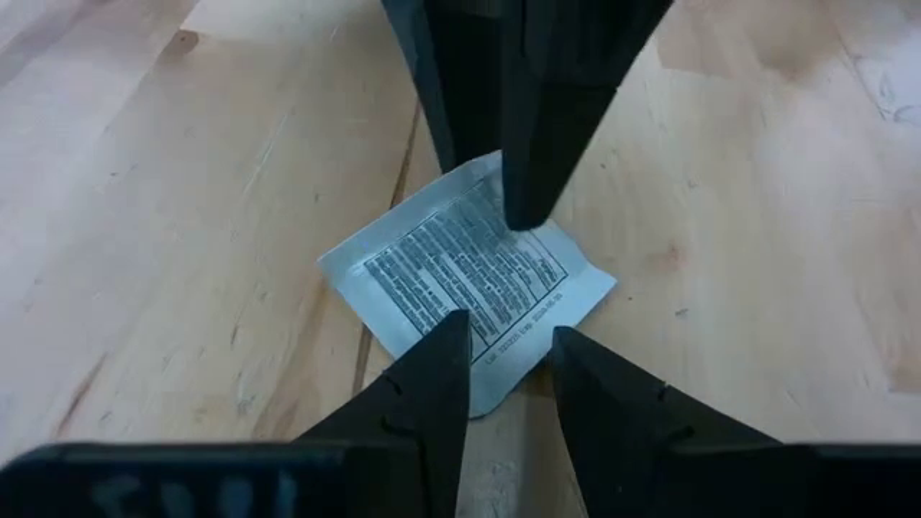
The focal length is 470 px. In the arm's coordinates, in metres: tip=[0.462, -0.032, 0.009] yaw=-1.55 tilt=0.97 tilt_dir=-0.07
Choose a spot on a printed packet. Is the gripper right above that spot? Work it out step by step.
Printed packet: pixel (464, 282)
Spot straight below the gripper: (507, 344)
Error right in the picture ≈ -0.012 m
Error up in the picture ≈ 0.008 m
Picture right, in the arm's axes = (cos(yaw), sin(yaw)) = (cos(-1.55), sin(-1.55)) = (0.021, -1.000)
Picture up, in the arm's axes = (-sin(yaw), cos(yaw)) = (1.000, 0.021)
Move = error right * picture right + error up * picture up = -0.012 * (0.021, -1.000) + 0.008 * (1.000, 0.021) = (0.008, 0.012) m
New position = tip + move = (0.462, -0.032) + (0.008, 0.012) = (0.470, -0.020) m
Length of the move = sqrt(0.008^2 + 0.012^2) = 0.014 m
Lined up (within 0.02 m)? 0.014 < 0.02, so yes
